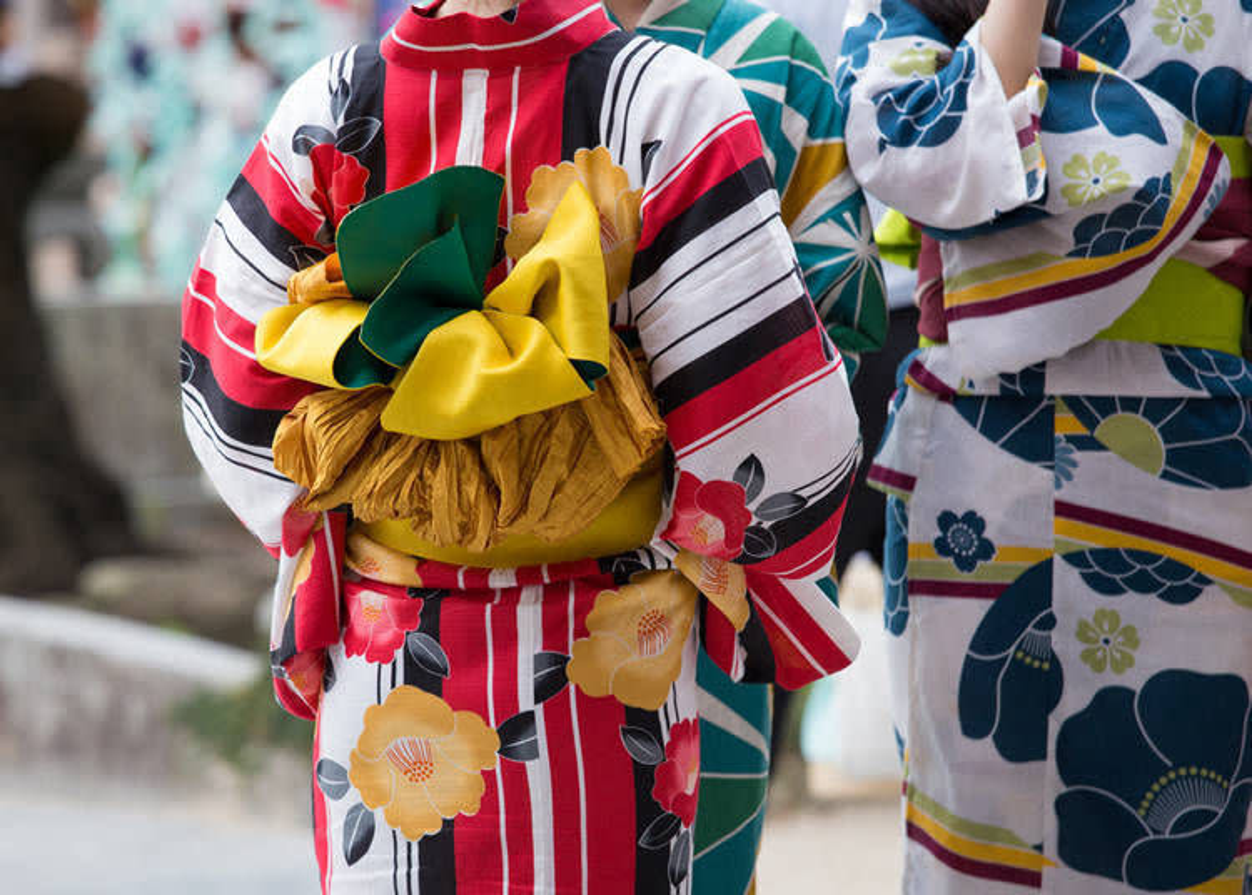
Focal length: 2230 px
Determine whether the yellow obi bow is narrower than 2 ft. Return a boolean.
True
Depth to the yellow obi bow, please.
Approximately 6 ft.
